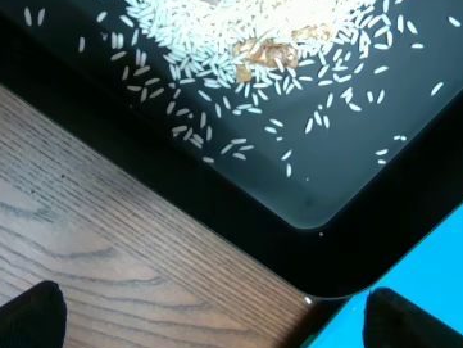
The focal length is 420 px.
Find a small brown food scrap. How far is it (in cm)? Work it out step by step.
Pixel: (271, 52)
Opposite edges: (233, 48), (298, 58)
Apparent size = √((298 − 233)² + (58 − 48)²) = 66 px
Physical size ≈ 2.8 cm
Distance from the camera = focal length × physical size / apparent size = 420 × 2.8 / 66 = 17.8 cm
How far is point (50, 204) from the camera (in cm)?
20.5
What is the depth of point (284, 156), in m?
0.199
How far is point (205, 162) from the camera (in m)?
0.198
